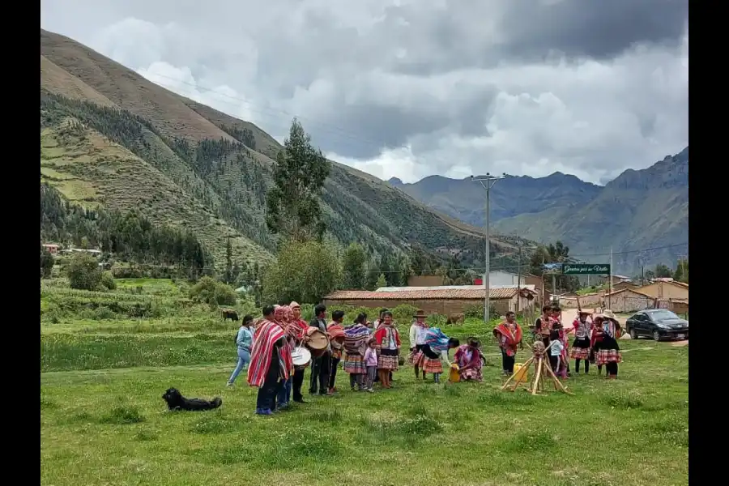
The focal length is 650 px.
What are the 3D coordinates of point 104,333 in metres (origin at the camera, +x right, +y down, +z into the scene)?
(-13.87, 4.81, 34.59)

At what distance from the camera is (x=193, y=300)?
62188 millimetres

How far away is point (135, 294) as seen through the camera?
62.1 m

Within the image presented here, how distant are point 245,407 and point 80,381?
718cm

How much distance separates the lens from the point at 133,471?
7465mm

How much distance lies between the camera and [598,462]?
7914 millimetres

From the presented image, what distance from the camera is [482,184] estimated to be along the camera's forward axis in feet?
136

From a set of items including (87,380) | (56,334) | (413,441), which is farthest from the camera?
(56,334)

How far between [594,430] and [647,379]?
7.25 m

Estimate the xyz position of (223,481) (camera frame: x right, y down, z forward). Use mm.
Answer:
(-1537, 2595, 7066)

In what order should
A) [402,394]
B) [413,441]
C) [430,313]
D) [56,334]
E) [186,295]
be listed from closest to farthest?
1. [413,441]
2. [402,394]
3. [56,334]
4. [430,313]
5. [186,295]

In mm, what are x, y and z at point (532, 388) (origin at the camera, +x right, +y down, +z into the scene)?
(3610, 3123, 13953)

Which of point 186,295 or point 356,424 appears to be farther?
point 186,295

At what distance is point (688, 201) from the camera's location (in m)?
1.53

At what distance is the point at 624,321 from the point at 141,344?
31.2m

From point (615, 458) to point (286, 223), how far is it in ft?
154

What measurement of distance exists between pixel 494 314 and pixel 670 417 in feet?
122

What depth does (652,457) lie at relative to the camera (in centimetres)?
815

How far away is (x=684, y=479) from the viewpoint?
718 cm

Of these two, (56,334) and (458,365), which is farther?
(56,334)

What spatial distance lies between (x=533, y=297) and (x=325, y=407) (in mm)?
49197

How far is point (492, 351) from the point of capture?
25016 millimetres

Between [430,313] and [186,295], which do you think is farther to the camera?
[186,295]
